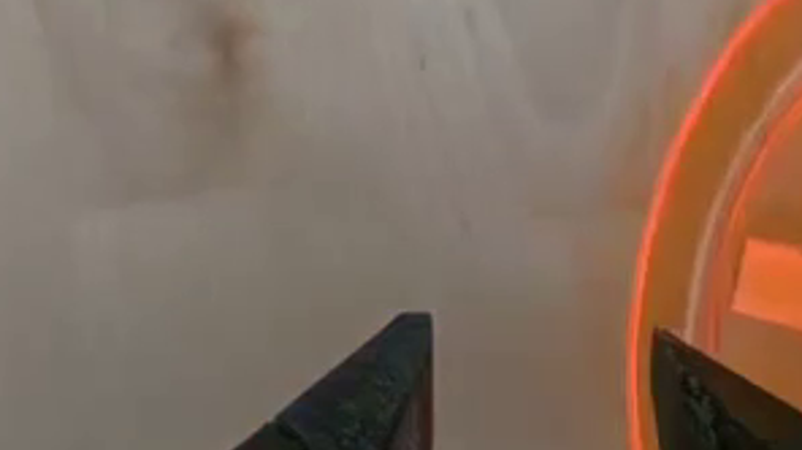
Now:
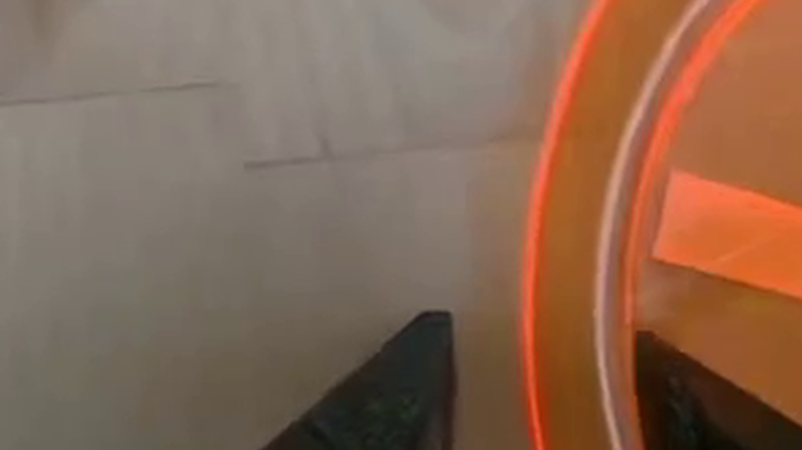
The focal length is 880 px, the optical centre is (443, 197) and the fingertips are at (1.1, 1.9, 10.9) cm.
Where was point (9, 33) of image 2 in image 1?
[209, 135]
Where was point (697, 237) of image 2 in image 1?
[769, 293]
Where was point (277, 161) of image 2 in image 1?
[423, 234]
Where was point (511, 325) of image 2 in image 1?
[617, 371]
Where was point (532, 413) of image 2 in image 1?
[635, 446]
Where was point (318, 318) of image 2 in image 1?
[457, 362]
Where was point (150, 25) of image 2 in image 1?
[321, 126]
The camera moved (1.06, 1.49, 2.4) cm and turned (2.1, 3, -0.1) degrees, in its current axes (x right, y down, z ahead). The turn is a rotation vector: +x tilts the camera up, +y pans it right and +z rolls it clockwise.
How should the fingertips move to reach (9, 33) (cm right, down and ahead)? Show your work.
Same point in image 1: (209, 135)
Lens distortion: small
Corrected for the turn = (209, 135) rotated by (-2.1, -3, 0.1) degrees = (160, 166)
Disparity in x = 160 - 9 = 151 px
Pixels from centre = 160 - 443 = -283 px
Depth = (focal length * move right - pixels from centre * move ahead) / disparity = (880 * 1.06 - (-283) * 2.4) / 151 = (932.8 - (-679.2)) / 151 = 1612 / 151 = 10.7 cm
Right of the camera = (x - centre x) * depth / focal length = (9 - 443) * 10.7 / 880 = -5.3 cm
Down from the camera = (y - centre y) * depth / focal length = (33 - 197) * 10.7 / 880 = -2.0 cm
From the fingertips = (right, down, depth) - fingertips = (-5.3, -2.0, 10.7) - (1.1, 1.9, 10.9) = (-6.4, -3.9, -0.2) cm
Between the fingers? no
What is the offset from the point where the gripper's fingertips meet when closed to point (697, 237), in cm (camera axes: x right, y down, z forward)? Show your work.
Same point in image 1: (769, 293)
Lens distortion: small
Corrected for the turn = (769, 293) rotated by (-2.1, -3, 0.1) degrees = (719, 324)
Disparity in y = 324 - 237 = 87 px
Pixels from centre = 324 - 197 = 127 px
Depth = (focal length * move down - pixels from centre * move ahead) / disparity = (880 * 1.49 - 127 * 2.4) / 87 = (1311.2 - 304.8) / 87 = 1006.4 / 87 = 11.6 cm
Right of the camera = (x - centre x) * depth / focal length = (697 - 443) * 11.6 / 880 = 3.3 cm
Down from the camera = (y - centre y) * depth / focal length = (237 - 197) * 11.6 / 880 = 0.5 cm
From the fingertips = (right, down, depth) - fingertips = (3.3, 0.5, 11.6) - (1.1, 1.9, 10.9) = (2.2, -1.4, 0.7) cm
Between the fingers? maybe
